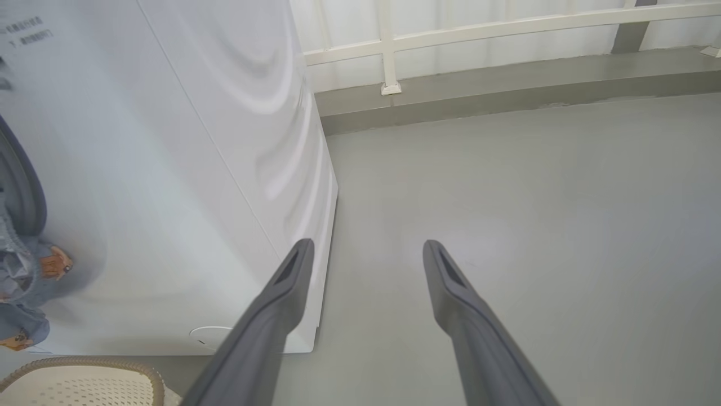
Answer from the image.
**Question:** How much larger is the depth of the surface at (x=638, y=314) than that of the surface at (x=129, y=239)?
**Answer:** 6in

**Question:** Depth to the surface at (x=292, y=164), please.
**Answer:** 16in

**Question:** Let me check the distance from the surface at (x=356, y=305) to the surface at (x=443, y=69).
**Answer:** 39in

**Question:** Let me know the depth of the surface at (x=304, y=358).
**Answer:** 17in

